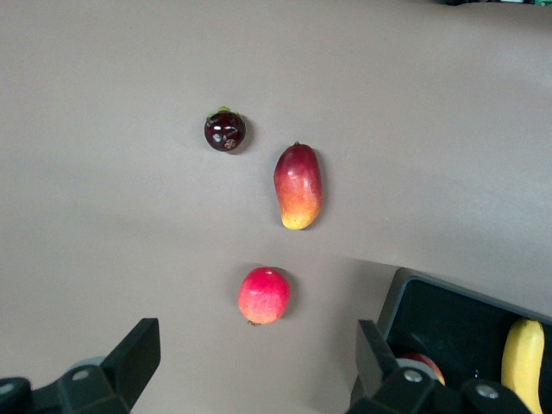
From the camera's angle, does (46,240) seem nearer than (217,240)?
No

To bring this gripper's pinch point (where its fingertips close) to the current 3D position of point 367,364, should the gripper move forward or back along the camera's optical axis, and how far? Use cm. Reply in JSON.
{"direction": "back", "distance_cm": 3.4}

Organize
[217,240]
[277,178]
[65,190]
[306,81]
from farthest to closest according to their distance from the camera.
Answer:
[65,190] > [217,240] > [306,81] > [277,178]

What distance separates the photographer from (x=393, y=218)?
1.605ft

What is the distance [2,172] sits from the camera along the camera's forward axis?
0.617 meters

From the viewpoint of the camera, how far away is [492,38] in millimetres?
452

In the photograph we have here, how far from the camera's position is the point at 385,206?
490 mm

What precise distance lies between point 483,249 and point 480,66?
25.4 centimetres

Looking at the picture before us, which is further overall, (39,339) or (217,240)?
(39,339)

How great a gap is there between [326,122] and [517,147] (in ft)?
0.865

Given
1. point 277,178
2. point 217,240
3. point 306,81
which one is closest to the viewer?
point 277,178

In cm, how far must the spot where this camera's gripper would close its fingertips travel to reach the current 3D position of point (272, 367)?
41.8

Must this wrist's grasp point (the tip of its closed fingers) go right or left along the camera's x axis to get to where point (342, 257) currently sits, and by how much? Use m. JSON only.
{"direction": "right", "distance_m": 0.107}

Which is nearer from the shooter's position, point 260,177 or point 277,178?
point 277,178

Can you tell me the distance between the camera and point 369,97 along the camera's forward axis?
0.488m

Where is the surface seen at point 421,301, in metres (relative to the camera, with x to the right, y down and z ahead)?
(0.208, 0.132, 0.485)

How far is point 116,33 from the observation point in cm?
56.0

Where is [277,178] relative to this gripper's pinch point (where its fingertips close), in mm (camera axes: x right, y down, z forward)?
(8, -108, 310)

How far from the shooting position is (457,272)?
0.476 m

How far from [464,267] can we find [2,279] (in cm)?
80.7

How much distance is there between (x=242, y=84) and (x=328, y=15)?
0.531ft

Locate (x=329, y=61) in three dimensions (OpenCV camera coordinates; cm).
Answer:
(7.6, -22.2, 49.6)

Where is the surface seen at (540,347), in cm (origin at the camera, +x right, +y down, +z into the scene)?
(33.4, 17.4, 42.4)

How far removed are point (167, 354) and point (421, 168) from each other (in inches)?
20.09

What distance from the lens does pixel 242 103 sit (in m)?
0.525

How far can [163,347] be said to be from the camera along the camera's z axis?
572 millimetres

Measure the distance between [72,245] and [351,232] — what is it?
490 millimetres
